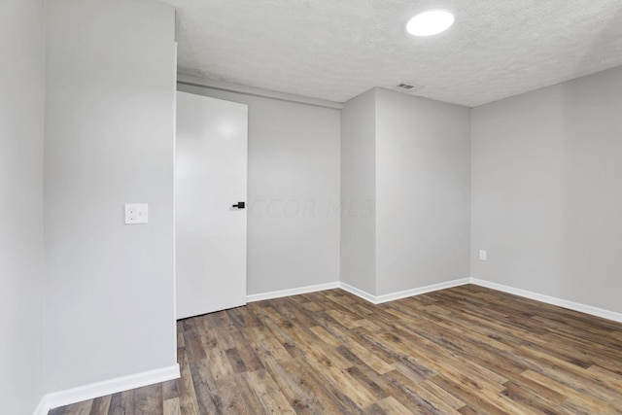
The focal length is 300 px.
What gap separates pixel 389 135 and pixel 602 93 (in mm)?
2052

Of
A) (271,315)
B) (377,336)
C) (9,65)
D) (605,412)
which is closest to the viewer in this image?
(9,65)

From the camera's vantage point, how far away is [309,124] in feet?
12.4

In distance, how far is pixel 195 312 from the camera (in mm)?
2971

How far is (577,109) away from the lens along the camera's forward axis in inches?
122

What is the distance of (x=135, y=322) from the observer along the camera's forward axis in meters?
1.87

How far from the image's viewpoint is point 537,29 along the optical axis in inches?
85.3

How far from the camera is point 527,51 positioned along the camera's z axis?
98.0 inches

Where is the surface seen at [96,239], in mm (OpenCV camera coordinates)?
(-1276, 191, 1769)

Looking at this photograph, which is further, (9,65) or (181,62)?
(181,62)

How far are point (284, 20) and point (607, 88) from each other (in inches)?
126

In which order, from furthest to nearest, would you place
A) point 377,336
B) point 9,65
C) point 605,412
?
point 377,336 → point 605,412 → point 9,65

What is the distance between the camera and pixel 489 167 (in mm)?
3955

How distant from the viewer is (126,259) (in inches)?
72.6

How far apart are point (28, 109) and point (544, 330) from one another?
401 centimetres

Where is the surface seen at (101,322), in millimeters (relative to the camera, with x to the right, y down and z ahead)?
(-1262, 691, 1789)

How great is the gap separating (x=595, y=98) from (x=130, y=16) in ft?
13.5

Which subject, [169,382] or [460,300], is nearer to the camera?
[169,382]

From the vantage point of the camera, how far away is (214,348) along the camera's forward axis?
2.35 meters

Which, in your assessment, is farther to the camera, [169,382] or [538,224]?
[538,224]

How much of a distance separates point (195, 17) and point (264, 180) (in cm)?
178

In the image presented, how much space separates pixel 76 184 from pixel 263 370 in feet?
5.45

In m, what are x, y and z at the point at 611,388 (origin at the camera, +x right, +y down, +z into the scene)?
(1.88, 1.13, 1.86)
